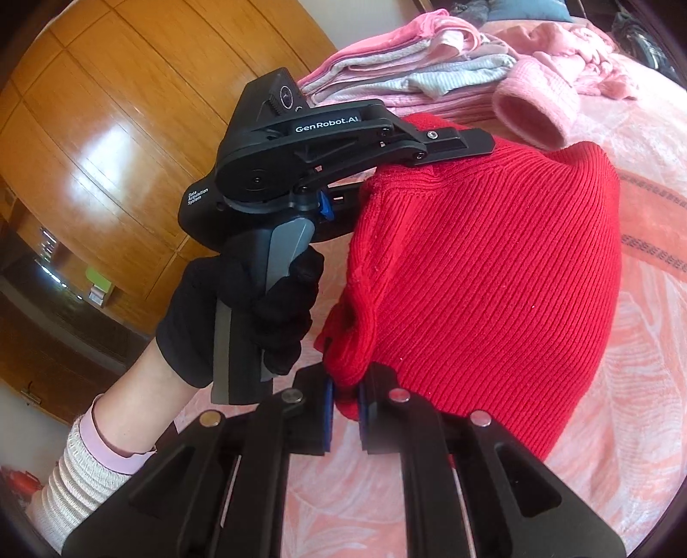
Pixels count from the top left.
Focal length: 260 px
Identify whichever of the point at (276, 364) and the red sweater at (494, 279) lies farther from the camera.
the point at (276, 364)
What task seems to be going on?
Someone seems to be folding clothes on a bed using hand-held grippers.
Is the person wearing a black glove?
Yes, the hand in view is wearing a black glove.
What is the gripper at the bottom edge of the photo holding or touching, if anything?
It is holding part of a red ribbed knit garment.
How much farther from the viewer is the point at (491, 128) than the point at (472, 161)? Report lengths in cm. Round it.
20 cm
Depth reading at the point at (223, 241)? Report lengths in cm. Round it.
14 cm
